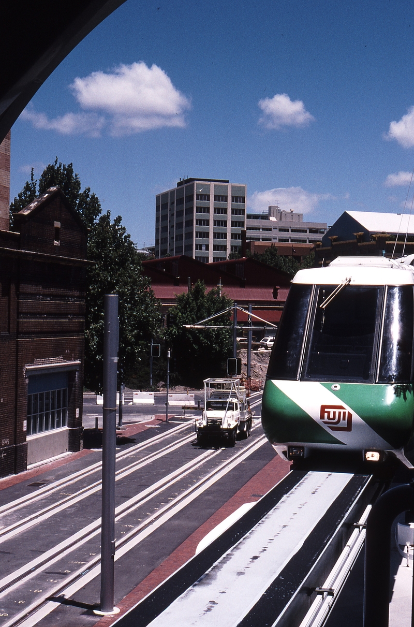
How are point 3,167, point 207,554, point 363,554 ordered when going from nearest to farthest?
point 207,554, point 363,554, point 3,167

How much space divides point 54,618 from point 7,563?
4607 millimetres

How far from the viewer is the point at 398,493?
3031mm

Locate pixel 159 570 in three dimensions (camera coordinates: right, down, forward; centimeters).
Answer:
(-150, 804, 2022)

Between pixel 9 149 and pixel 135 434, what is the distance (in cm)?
2056

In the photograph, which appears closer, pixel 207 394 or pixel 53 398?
pixel 53 398

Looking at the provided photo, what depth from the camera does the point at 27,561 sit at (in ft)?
69.0

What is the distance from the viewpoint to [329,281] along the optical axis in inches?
423

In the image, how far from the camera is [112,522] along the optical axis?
17812 millimetres

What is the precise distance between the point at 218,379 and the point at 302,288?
112 ft

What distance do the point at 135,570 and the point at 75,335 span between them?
1786cm

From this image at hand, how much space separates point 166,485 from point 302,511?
54.4ft

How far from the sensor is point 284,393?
32.5 ft

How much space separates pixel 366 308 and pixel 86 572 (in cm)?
1443

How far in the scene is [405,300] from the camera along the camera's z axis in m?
10.3

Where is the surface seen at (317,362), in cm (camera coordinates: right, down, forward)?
(173, 77, 1013)

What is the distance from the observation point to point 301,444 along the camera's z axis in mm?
9828

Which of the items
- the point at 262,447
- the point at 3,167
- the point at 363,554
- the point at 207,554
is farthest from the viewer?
the point at 262,447

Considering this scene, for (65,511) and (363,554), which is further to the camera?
(65,511)

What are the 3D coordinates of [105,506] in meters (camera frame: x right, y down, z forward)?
(-2.77, 5.27, 17.67)

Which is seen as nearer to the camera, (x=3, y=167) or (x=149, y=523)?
(x=149, y=523)

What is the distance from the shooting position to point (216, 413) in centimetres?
3903

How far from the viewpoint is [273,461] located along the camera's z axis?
119ft
